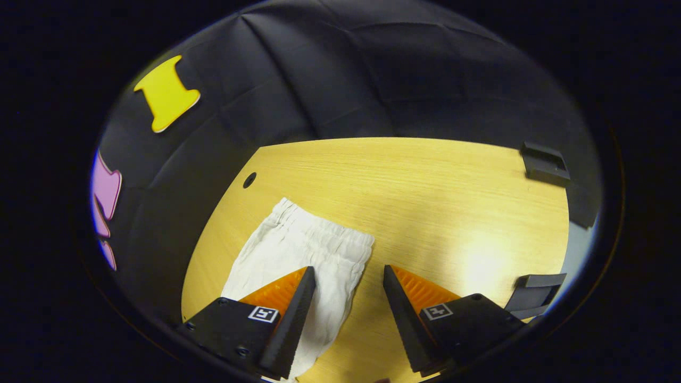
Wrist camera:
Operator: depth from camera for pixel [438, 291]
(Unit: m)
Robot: 0.081 metres
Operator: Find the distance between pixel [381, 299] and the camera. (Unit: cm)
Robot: 13.1 centimetres
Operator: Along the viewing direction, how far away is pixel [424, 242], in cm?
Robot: 14.9 centimetres
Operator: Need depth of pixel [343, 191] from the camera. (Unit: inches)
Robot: 9.3 inches
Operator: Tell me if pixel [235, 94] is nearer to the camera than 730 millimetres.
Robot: yes
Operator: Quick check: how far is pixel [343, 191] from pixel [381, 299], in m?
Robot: 0.162 metres
